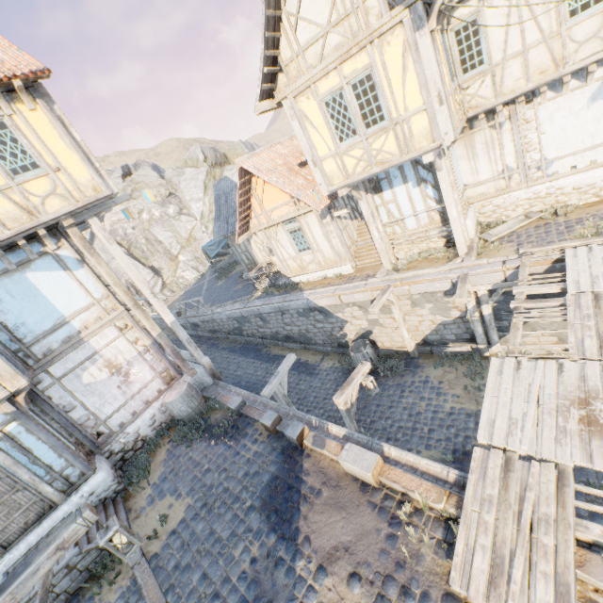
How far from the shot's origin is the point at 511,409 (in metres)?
5.27

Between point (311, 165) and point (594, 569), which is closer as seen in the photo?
point (594, 569)

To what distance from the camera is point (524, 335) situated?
988cm

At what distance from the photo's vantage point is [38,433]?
738 centimetres

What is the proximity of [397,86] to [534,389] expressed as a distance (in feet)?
24.7

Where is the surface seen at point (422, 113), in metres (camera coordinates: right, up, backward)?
(3.08, 4.78, -7.66)

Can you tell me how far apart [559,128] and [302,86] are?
8.00 m

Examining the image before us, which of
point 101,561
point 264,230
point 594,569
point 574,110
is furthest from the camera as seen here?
point 264,230

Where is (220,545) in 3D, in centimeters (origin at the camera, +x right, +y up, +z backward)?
(-158, -478, -590)

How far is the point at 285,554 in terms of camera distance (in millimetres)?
5242

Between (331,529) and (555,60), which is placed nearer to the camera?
(331,529)

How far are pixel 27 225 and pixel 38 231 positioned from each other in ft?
0.86

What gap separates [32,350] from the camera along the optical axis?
26.3 feet

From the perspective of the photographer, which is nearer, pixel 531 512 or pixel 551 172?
pixel 531 512

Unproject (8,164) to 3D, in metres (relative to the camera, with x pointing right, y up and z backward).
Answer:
(-7.12, 3.34, -7.34)

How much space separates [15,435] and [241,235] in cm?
1062

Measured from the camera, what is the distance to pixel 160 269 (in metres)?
42.1

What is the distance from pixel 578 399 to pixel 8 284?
41.1ft

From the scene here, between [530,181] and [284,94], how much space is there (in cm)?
879

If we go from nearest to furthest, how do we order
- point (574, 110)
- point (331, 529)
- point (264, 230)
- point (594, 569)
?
point (594, 569)
point (331, 529)
point (574, 110)
point (264, 230)

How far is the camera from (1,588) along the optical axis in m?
3.45

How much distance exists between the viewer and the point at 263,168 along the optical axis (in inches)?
481

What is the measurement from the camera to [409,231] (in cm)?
1179
